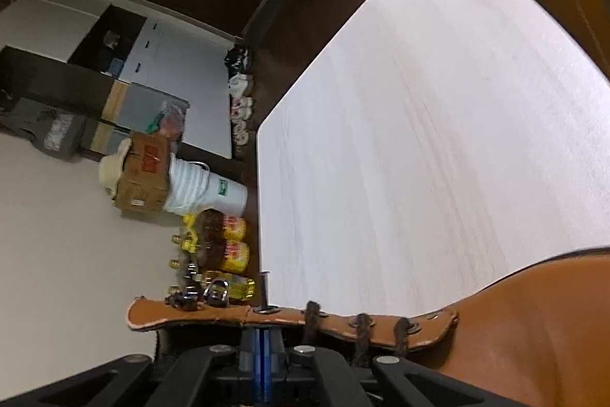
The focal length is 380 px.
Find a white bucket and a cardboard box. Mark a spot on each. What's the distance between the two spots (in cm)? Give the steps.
White bucket: pixel (197, 188), depth ≈ 200.6 cm
Cardboard box: pixel (145, 177), depth ≈ 185.4 cm
Difference in the image plane ≈ 24.7 cm
Depth difference = 200.6 − 185.4 = 15.2 cm
Total distance = √(difference in the image plane² + depth difference²) = √(24.7² + 15.2²) = 29.0 cm
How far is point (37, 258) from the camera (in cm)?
159.7
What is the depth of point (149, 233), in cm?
203.3
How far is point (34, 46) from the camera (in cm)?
180.3
